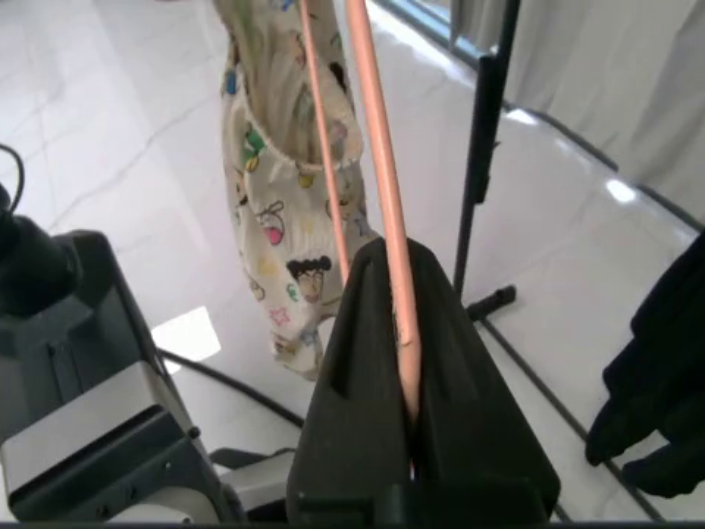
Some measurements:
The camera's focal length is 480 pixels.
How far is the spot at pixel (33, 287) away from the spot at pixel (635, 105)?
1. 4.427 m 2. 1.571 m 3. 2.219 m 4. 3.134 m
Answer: 2
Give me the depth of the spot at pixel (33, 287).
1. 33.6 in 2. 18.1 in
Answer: 2
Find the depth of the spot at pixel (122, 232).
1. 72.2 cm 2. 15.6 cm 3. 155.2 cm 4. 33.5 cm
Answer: 3
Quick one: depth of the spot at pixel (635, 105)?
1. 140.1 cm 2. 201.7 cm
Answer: 1
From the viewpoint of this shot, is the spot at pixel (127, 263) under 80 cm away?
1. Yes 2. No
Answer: 2
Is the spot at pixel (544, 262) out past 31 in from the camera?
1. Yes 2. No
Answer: 1
